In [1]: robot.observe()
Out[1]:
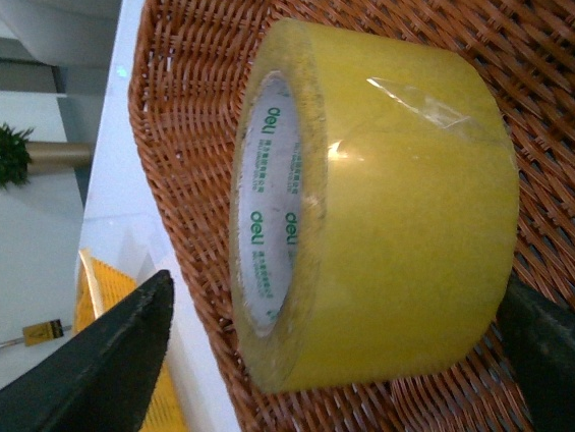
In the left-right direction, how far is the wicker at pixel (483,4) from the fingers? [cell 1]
52mm to the right, approximately.
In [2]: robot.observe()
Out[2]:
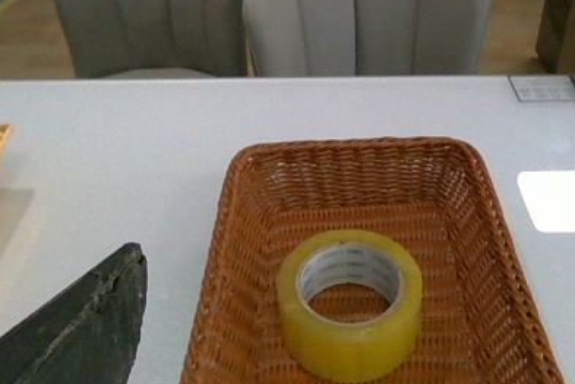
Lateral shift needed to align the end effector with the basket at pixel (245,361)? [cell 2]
79mm to the left to line up with the basket at pixel (245,361).
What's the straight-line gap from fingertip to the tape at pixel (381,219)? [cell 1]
About 27mm.
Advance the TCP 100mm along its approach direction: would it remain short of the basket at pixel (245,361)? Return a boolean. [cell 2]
True
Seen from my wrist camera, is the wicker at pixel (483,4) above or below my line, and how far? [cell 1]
Nudge it 57mm up.
